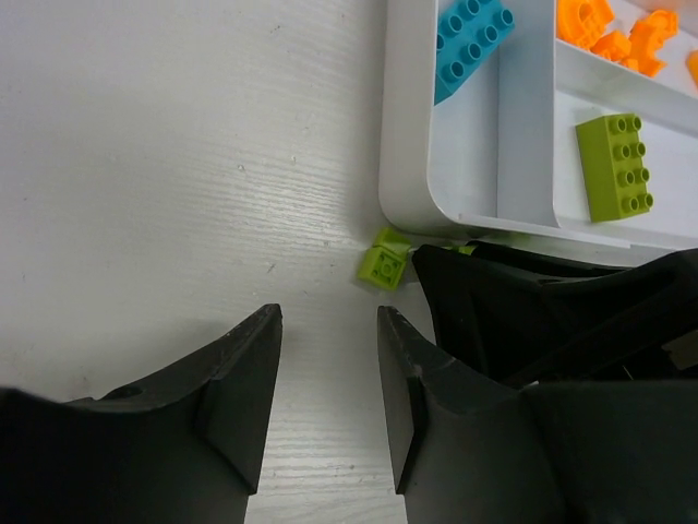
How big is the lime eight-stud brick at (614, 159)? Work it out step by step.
Real size ≈ 6.1 cm
Edges: (607, 116), (624, 217)
Size in the image = √((624 − 607)² + (217 − 116)²) = 102 px
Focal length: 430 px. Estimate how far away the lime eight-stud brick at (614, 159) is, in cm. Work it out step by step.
Depth = focal length × real size / size in the image = 430 × 6.1 / 102 = 25.7 cm
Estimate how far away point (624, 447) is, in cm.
3.1
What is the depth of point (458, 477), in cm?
5.9
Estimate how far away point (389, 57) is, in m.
0.21
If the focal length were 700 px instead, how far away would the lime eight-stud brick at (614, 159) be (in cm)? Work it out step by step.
Depth = focal length × real size / size in the image = 700 × 6.1 / 102 = 41.9 cm
